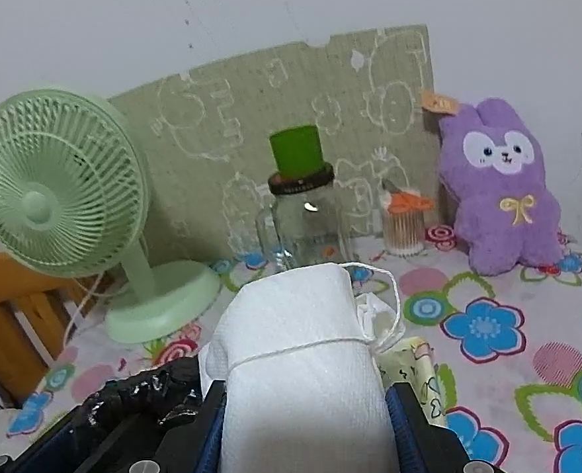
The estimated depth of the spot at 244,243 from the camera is 61 cm.
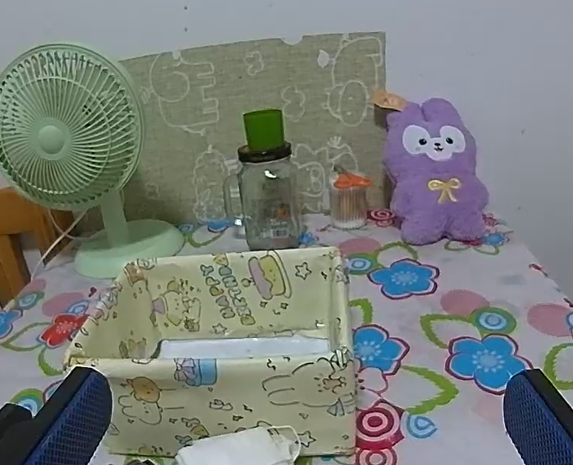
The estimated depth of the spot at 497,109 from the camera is 69 cm.
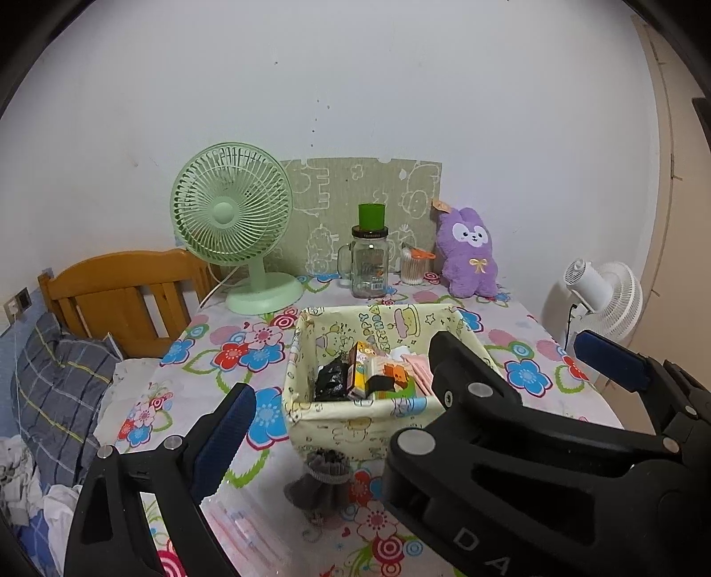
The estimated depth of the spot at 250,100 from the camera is 45 cm.
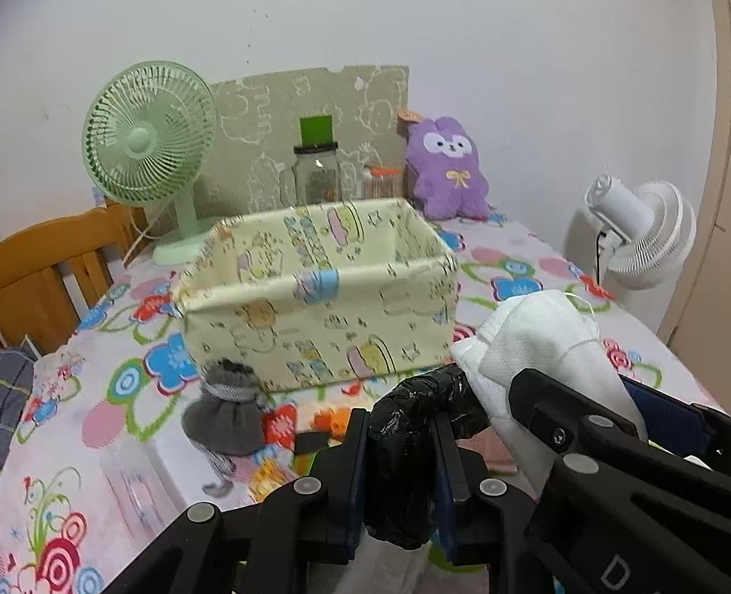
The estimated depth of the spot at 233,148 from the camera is 61 cm.
